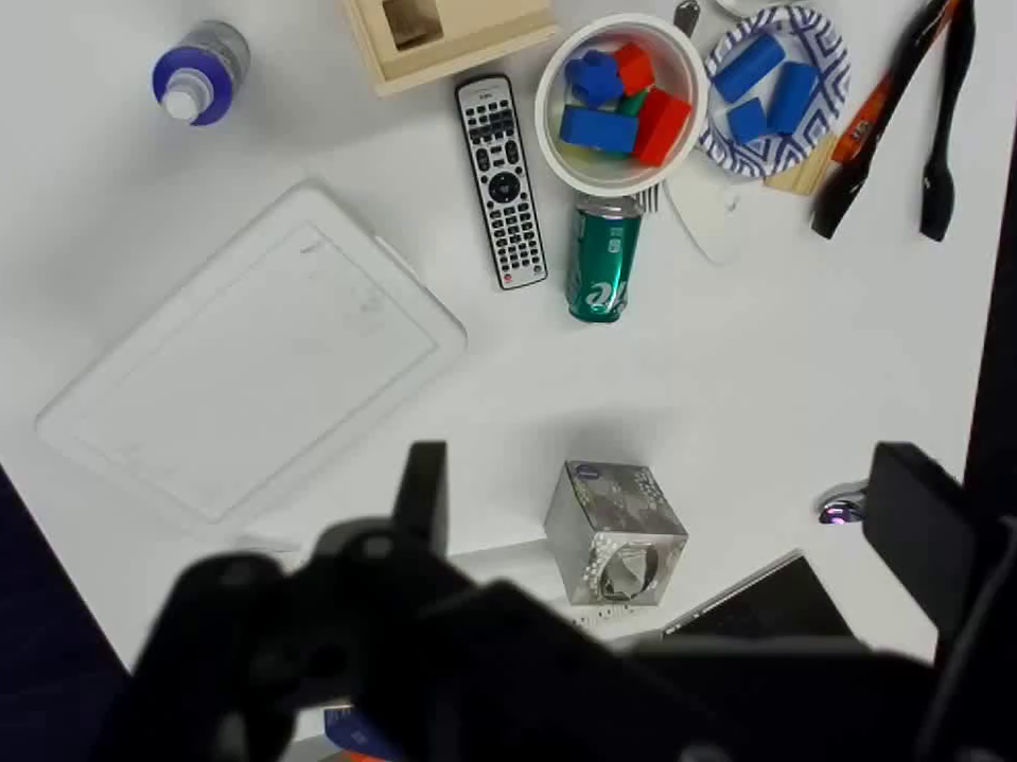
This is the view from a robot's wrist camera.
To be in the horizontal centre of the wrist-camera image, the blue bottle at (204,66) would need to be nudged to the right.
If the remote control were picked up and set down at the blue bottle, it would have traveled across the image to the left.
